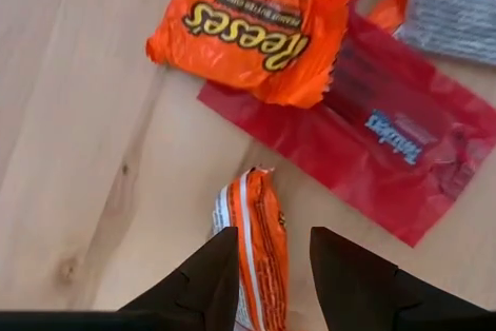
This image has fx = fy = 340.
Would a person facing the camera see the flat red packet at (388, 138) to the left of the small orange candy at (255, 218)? yes
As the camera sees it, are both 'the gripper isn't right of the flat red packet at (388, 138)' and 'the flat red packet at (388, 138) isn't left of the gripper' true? yes
